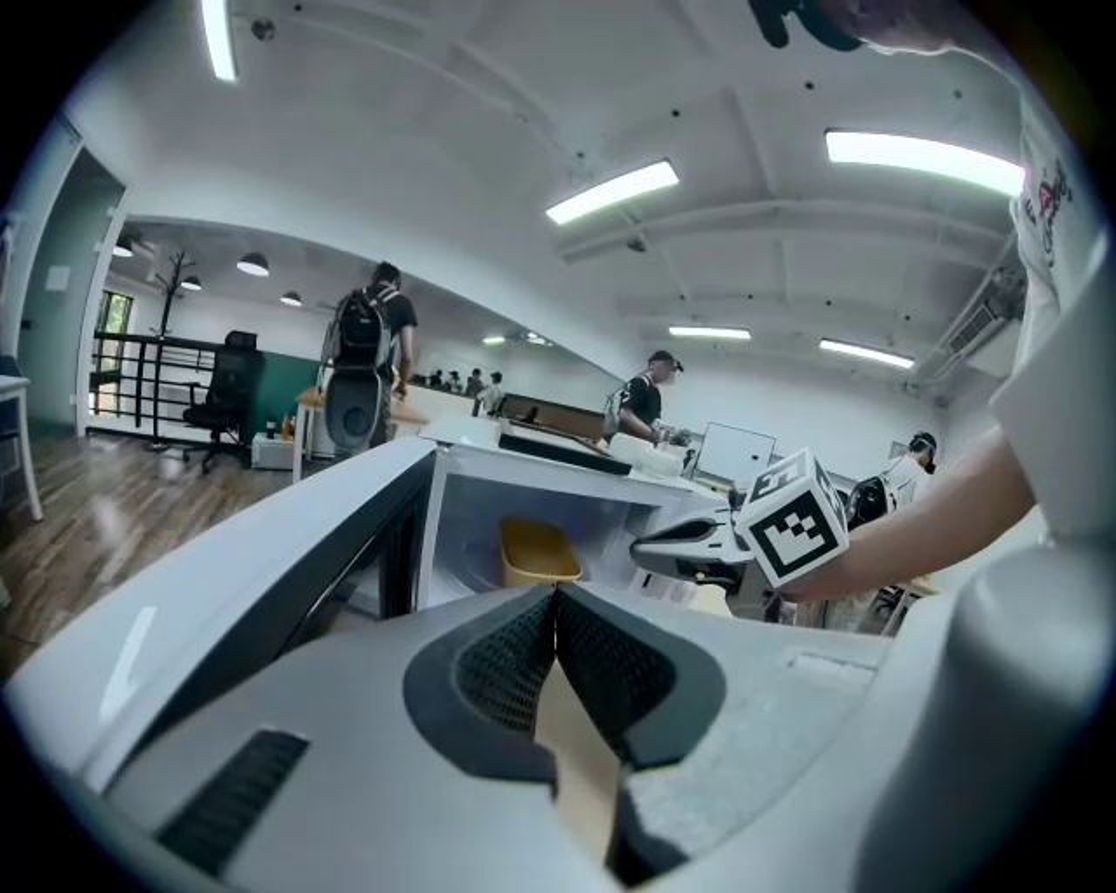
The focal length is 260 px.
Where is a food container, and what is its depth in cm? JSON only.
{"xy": [537, 552], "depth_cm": 45.8}
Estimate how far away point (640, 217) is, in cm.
238.4
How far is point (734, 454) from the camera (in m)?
4.310
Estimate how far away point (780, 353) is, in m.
3.613
